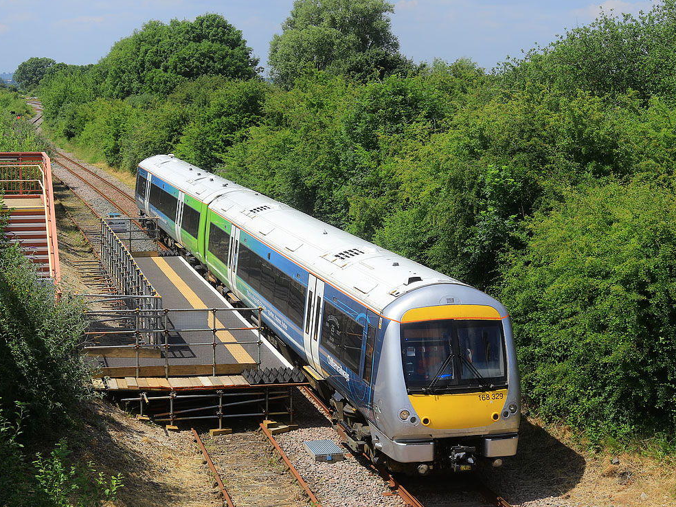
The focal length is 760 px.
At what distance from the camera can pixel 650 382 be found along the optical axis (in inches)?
463

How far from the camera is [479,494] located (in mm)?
11220

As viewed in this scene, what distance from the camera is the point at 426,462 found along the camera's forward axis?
1062 cm

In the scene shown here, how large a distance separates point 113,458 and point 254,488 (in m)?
2.19

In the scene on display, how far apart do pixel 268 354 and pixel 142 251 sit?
997 cm

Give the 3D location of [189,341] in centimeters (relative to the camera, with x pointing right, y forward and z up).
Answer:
(-307, 1569, -181)

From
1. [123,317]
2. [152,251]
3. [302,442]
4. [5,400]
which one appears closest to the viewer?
[5,400]

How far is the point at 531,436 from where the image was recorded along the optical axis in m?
13.6

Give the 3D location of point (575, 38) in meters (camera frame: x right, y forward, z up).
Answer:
(7.61, 24.77, 6.88)

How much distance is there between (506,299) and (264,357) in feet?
16.2

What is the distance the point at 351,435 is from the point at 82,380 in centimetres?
433

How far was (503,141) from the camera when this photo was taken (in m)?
16.6

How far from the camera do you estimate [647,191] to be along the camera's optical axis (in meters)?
13.2

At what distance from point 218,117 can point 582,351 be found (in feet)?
99.3

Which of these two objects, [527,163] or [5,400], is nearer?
[5,400]

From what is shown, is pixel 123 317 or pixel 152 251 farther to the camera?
pixel 152 251

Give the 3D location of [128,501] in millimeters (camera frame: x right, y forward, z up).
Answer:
(-2830, 10241, -3359)

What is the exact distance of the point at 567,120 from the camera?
16.3 m

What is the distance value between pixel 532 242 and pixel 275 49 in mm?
62238

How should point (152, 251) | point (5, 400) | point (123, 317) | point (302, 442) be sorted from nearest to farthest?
1. point (5, 400)
2. point (302, 442)
3. point (123, 317)
4. point (152, 251)

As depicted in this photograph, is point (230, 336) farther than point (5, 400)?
Yes

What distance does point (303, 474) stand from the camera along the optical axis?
38.9ft

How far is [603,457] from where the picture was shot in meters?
12.1
